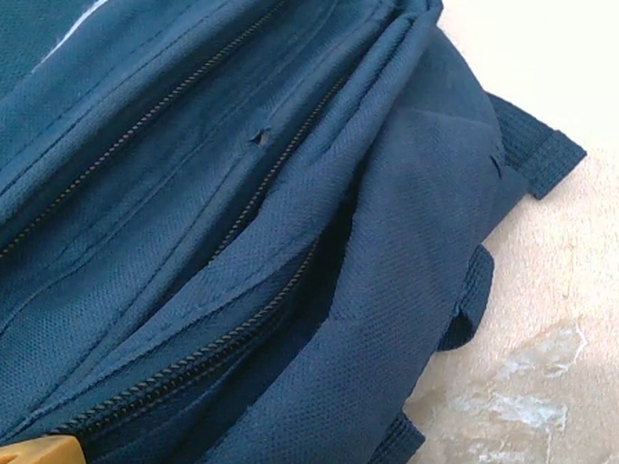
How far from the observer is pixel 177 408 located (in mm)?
107

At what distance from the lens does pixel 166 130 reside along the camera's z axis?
14.4 centimetres

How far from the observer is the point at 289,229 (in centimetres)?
12.1

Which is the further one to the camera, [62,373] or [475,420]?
[475,420]

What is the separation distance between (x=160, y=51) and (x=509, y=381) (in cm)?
13.2

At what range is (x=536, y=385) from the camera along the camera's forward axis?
15.3cm

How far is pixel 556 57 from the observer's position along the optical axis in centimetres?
25.8

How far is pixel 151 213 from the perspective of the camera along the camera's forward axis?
5.23 inches

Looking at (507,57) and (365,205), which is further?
(507,57)

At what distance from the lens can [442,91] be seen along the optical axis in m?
0.17

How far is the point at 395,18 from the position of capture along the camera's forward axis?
0.570 ft

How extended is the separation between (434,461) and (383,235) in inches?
2.68

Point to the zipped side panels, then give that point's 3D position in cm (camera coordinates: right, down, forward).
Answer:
(178,355), at (-2.5, 2.4, 10.6)

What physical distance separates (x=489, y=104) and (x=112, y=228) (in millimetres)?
126

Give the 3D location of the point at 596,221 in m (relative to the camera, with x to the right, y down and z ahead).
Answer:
(0.104, -0.004, 0.190)

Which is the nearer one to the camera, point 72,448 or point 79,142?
point 72,448

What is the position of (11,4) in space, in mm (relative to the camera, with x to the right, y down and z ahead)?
(-101, -77, 199)

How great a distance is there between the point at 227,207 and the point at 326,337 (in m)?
0.04
